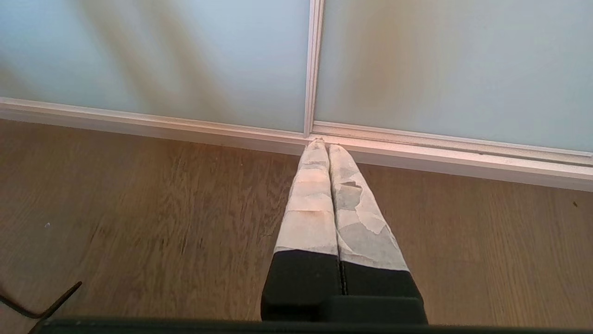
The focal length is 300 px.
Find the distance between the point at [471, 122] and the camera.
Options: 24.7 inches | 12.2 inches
24.7 inches
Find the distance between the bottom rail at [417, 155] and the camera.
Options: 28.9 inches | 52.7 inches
28.9 inches
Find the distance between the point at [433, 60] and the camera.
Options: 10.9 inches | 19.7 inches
19.7 inches
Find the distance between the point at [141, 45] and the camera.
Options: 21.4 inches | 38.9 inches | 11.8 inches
21.4 inches
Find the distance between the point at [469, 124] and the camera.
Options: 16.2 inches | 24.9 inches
24.9 inches
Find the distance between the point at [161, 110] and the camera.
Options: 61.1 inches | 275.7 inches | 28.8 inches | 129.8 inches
28.8 inches
